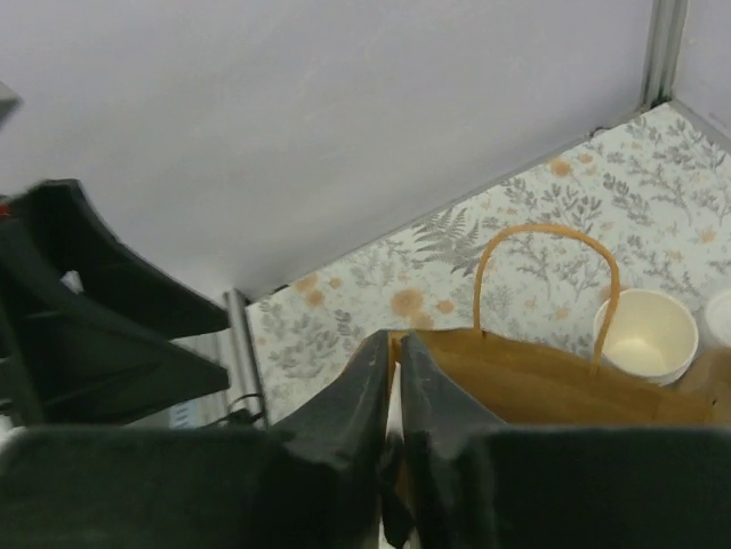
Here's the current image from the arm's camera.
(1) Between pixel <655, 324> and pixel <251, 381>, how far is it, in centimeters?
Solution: 50.6 cm
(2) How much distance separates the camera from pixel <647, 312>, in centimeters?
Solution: 44.3 cm
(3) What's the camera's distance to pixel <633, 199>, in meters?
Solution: 0.641 m
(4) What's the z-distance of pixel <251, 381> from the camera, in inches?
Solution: 27.3 in
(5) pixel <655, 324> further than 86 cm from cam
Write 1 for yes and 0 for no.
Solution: 0
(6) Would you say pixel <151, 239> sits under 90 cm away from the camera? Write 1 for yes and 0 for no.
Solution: 1
